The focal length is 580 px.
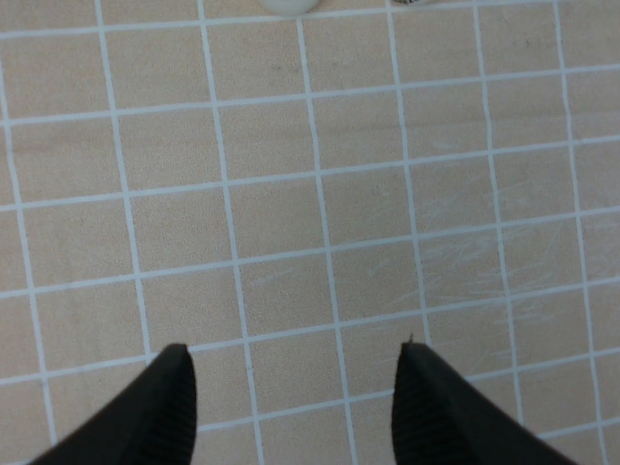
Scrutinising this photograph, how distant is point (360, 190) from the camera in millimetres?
304

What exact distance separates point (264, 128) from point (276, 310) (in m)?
0.09

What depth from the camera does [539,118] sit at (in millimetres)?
327

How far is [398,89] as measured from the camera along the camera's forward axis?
308 mm

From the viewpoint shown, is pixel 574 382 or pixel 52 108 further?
pixel 574 382

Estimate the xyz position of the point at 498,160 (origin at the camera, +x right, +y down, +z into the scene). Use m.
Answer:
(0.102, -0.039, 0.322)

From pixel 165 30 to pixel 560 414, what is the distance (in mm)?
293

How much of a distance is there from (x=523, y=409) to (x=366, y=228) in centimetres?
13.4

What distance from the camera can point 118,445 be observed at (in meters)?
0.08

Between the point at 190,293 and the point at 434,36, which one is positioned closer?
the point at 190,293

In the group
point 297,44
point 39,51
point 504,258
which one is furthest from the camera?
point 504,258

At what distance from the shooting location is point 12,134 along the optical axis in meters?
0.27

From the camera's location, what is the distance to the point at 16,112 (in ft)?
0.87

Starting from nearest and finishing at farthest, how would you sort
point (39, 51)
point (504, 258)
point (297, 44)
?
1. point (39, 51)
2. point (297, 44)
3. point (504, 258)

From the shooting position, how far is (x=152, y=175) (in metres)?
0.28

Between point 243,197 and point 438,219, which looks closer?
point 243,197

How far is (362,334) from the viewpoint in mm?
305

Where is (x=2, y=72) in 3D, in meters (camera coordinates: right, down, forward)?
(-0.141, -0.074, 0.265)

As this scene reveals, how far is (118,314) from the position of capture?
277 millimetres

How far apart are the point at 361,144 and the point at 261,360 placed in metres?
0.12

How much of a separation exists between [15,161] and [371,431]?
22.1 cm

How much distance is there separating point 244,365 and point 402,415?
7.51 inches

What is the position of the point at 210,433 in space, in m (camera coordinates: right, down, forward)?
(-0.050, 0.100, 0.287)
